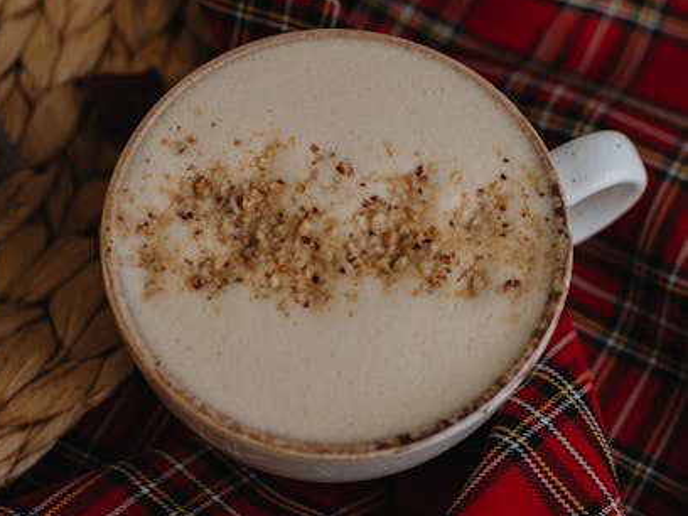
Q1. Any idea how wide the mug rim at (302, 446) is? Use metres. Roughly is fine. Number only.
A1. 0.10

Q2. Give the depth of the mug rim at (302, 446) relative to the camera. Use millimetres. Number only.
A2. 409

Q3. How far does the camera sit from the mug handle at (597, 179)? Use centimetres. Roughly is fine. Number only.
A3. 44

